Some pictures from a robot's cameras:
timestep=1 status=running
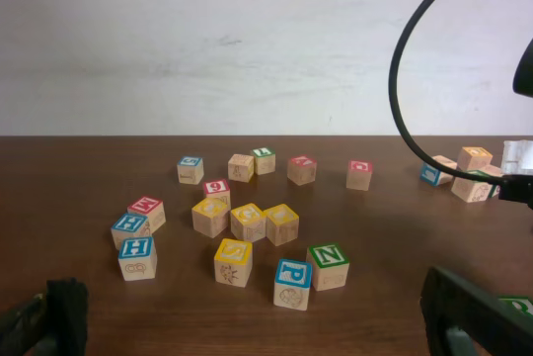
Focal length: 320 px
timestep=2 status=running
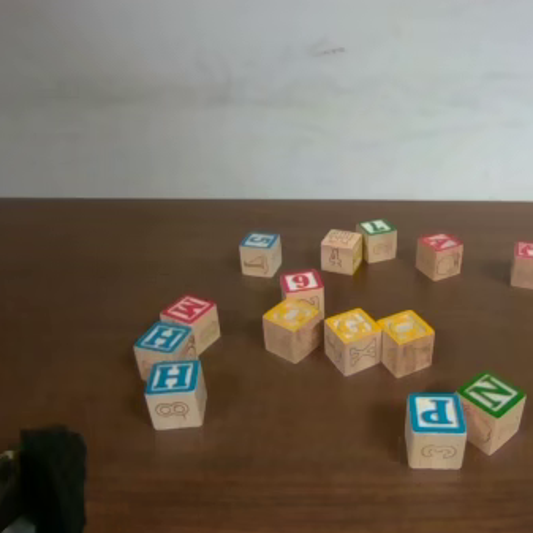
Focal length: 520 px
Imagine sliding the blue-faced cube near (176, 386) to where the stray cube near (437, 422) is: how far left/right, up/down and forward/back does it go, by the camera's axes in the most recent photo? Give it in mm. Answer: Right by 151mm, down by 14mm, back by 26mm.
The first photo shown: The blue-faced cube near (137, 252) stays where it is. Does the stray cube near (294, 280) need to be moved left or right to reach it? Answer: Left.
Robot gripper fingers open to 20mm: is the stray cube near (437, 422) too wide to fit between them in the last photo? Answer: Yep.
